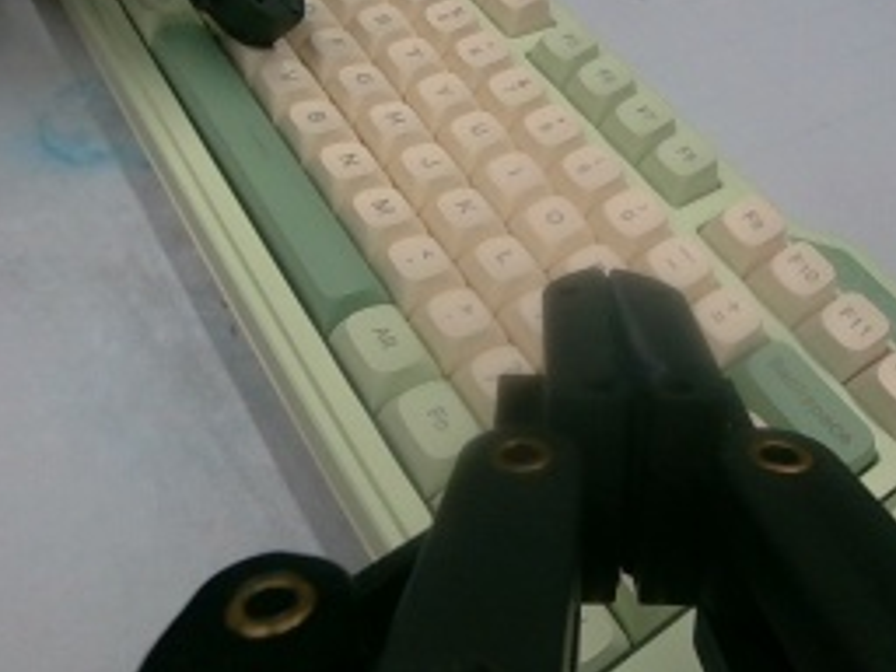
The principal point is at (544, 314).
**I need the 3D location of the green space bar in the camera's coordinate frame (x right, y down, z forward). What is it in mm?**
[-50, -9, 180]

